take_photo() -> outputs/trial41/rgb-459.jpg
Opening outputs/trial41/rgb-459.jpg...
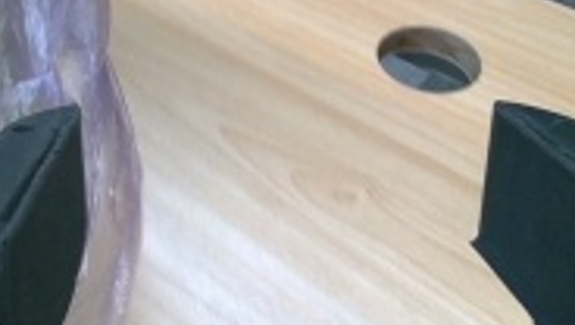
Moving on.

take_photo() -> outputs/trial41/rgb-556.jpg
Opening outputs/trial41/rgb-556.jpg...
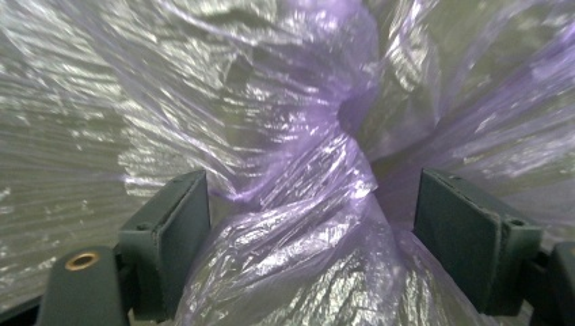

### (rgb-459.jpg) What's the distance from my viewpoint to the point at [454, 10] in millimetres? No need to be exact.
362

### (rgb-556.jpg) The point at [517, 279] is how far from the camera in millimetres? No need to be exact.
65

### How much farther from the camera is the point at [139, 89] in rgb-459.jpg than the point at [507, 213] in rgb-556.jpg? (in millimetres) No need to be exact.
242

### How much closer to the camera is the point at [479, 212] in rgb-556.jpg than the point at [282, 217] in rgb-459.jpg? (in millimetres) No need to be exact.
198

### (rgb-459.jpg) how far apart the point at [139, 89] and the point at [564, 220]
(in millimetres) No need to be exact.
249

